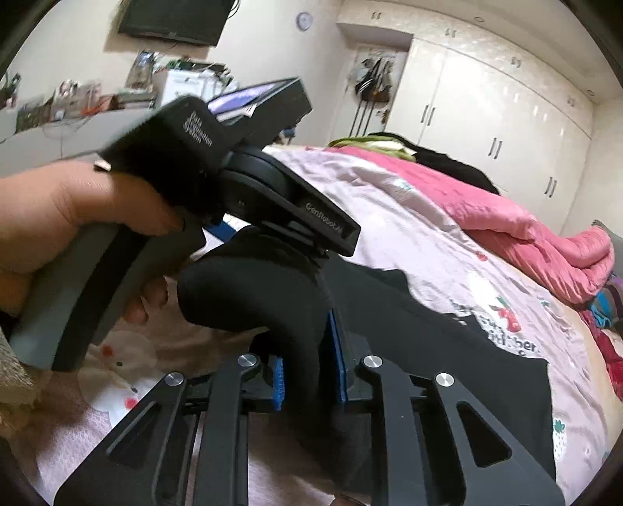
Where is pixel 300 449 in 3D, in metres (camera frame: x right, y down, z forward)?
(-0.006, 0.118, 0.110)

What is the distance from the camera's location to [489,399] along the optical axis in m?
0.153

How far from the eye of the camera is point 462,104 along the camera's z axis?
1704mm

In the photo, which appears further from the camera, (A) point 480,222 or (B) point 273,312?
(A) point 480,222

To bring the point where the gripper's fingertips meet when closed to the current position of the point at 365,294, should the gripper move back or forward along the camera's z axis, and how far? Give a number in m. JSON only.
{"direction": "forward", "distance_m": 0.127}

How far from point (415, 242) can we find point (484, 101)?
2.483m

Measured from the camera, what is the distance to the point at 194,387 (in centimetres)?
6.9

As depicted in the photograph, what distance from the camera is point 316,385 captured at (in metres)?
0.093

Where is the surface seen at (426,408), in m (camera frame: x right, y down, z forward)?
(0.041, 0.054, 0.064)

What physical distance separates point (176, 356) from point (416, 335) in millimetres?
223

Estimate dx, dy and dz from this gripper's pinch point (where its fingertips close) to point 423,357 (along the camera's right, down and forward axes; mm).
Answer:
(107, 61, 66)

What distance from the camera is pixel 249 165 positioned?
0.298 feet

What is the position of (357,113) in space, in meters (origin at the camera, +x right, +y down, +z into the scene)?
(0.646, -1.944, 2.790)

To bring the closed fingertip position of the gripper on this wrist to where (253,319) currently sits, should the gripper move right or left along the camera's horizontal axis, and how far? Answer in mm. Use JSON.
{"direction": "left", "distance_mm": 23}

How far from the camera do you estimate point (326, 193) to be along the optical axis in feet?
1.650

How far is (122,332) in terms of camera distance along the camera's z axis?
5.12 inches

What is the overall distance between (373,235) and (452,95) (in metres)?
2.504

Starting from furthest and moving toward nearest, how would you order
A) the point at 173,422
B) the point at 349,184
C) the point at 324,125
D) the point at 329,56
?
the point at 324,125, the point at 329,56, the point at 349,184, the point at 173,422

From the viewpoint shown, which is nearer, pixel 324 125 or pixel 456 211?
pixel 456 211

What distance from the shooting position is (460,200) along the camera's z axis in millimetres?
648

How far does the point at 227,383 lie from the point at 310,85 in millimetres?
3103

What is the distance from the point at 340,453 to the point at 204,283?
0.414ft

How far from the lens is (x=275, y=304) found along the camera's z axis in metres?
0.091

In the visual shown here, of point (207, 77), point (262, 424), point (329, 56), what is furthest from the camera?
point (329, 56)

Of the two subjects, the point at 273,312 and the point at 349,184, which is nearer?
the point at 273,312

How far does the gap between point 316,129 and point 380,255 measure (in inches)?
123.49

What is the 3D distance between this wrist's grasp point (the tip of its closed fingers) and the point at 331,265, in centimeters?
15.4
